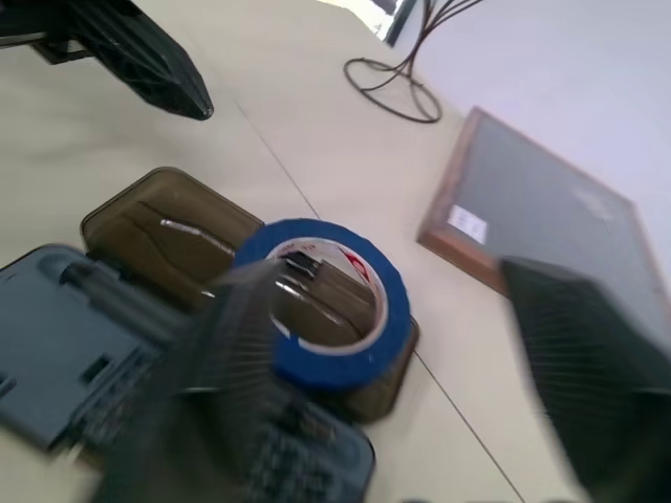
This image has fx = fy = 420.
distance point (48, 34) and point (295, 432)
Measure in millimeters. I get 226 mm.
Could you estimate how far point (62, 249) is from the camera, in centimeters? That's 21.2 cm.
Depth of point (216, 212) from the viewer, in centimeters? 28.1 cm or so.
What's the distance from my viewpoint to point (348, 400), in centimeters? 22.5 cm.
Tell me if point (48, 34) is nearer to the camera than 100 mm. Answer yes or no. no
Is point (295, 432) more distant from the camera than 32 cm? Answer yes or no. no
